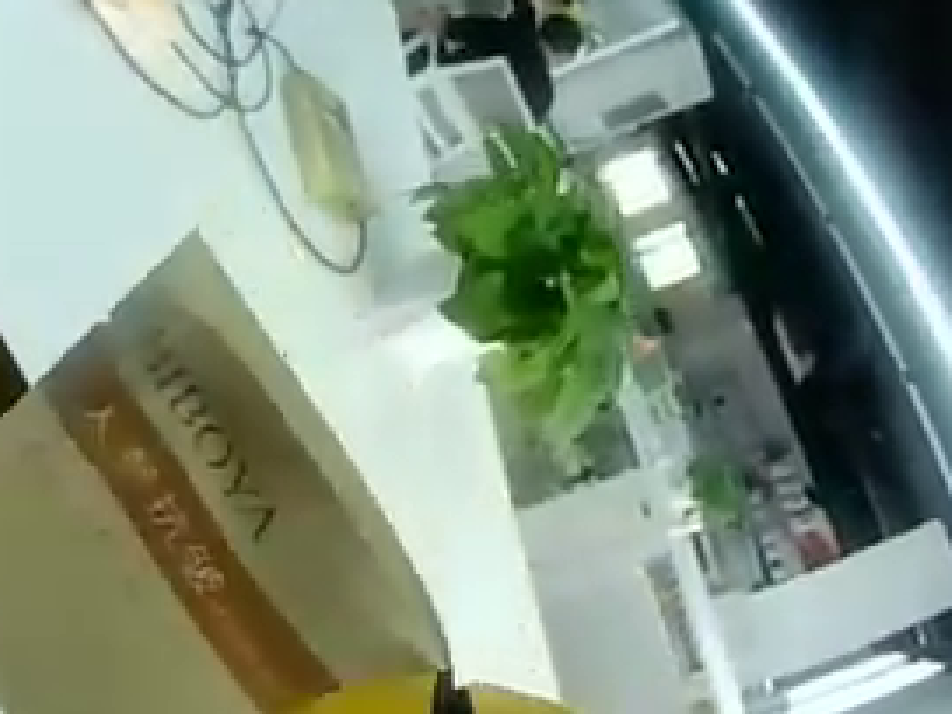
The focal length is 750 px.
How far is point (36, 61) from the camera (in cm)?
45.8
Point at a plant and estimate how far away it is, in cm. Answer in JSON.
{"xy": [540, 299], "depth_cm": 82.1}
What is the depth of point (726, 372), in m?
5.717
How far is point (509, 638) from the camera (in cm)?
90.5
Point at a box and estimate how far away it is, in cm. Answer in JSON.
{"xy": [159, 561], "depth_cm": 11.9}
